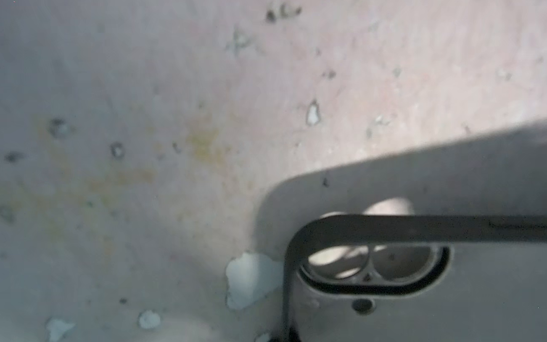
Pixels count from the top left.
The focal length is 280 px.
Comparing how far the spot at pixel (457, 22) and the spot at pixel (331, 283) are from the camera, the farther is the spot at pixel (331, 283).
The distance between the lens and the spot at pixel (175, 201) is 68 mm.
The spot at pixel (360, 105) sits 66 mm from the camera.
